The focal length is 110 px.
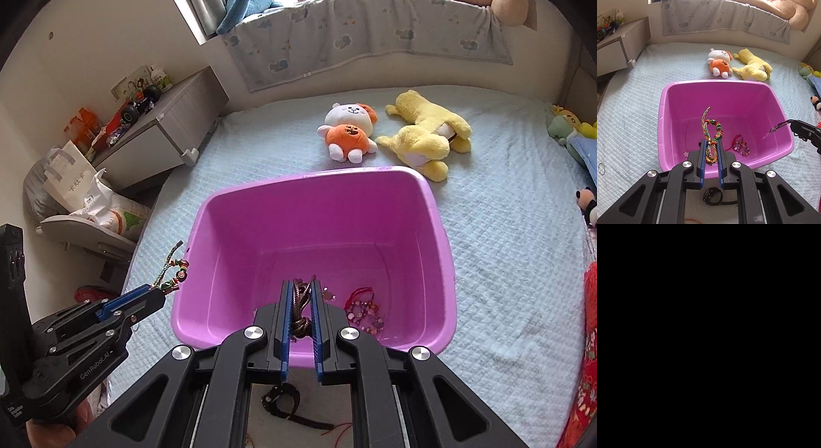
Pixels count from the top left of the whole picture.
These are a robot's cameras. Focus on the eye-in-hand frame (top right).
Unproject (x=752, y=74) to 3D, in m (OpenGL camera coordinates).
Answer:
(0.229, 0.199, -0.549)

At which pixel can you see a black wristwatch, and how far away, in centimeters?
[712, 196], 31.5 centimeters

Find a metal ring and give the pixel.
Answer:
(601, 168)

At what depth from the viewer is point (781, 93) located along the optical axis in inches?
24.66

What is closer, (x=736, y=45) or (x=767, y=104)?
(x=767, y=104)

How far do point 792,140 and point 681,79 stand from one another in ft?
1.830

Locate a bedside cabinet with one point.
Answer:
[609,46]

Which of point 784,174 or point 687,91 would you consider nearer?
point 687,91

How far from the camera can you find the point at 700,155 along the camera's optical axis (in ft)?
0.301

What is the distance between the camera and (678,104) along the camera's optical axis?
1.188 feet

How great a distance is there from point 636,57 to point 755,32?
3.107 ft

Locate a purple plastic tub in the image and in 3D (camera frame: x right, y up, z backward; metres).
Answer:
(667, 108), at (-0.110, 0.008, -0.285)

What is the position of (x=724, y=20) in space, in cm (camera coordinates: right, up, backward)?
(11.0, 70.9, -66.1)

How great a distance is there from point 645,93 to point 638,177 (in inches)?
15.24

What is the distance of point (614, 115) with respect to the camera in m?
0.406

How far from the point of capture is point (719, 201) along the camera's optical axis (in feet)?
0.986

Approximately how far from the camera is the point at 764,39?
31.67 inches

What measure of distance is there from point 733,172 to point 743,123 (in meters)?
0.431

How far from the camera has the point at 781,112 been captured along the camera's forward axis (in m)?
0.310

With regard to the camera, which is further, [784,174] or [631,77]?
[631,77]

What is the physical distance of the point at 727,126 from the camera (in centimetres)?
46.3

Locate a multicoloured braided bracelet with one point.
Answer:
(709,132)
